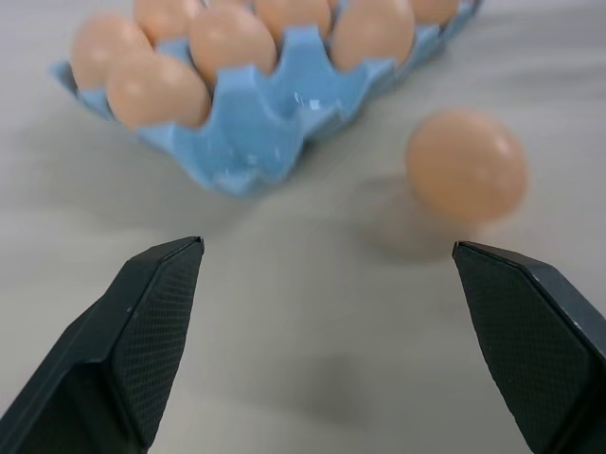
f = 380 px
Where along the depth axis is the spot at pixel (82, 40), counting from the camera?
About 177 mm from the camera.
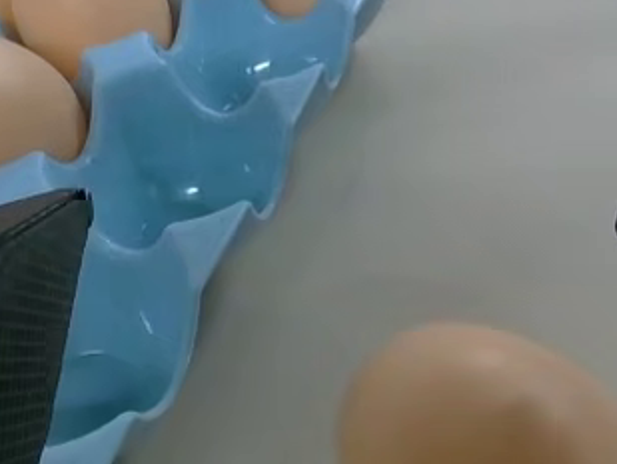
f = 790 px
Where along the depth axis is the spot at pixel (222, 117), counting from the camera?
About 182 mm from the camera.
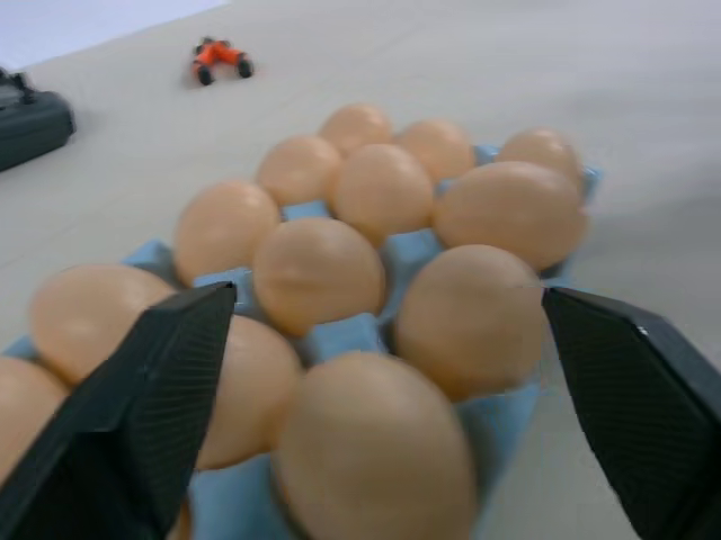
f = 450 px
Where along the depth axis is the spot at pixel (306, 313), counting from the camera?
About 129 mm from the camera.
